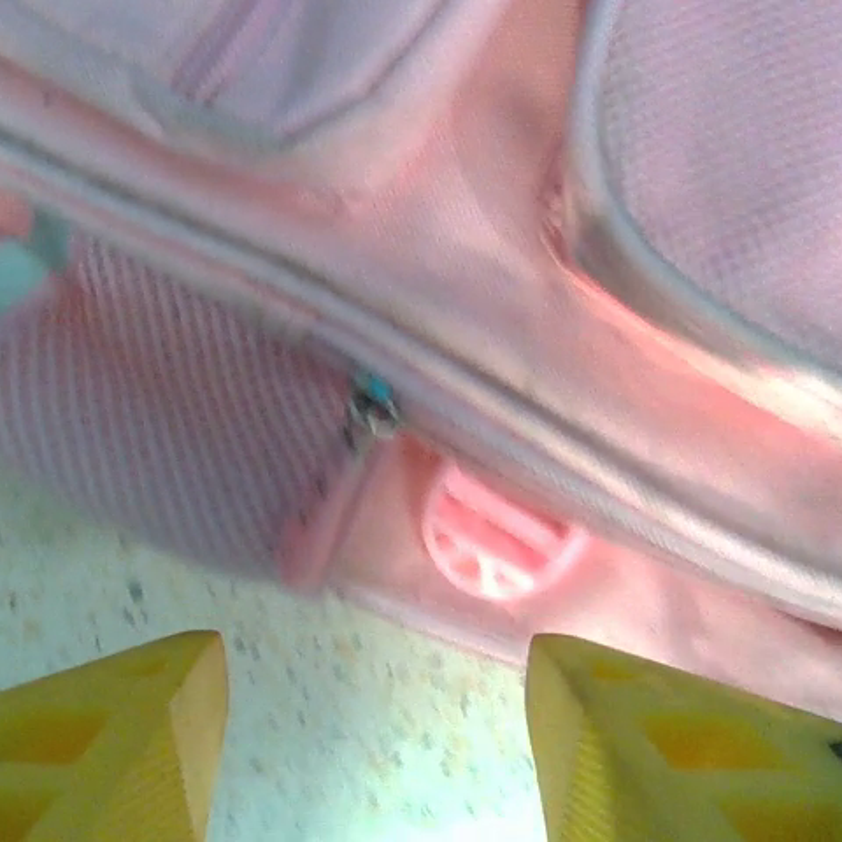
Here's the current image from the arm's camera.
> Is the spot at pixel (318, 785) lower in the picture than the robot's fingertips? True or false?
True.
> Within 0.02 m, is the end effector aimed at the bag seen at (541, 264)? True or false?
false
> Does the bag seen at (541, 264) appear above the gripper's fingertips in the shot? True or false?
True.
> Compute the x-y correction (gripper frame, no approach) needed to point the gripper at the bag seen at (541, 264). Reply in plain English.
In the end effector's frame, pointing the fingers straight at the bag seen at (541, 264) calls for a shift of 0.029 m right and 0.043 m up.
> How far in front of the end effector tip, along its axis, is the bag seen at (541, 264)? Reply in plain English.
The approach depth from the fingertips to the bag seen at (541, 264) is about 0.052 m.
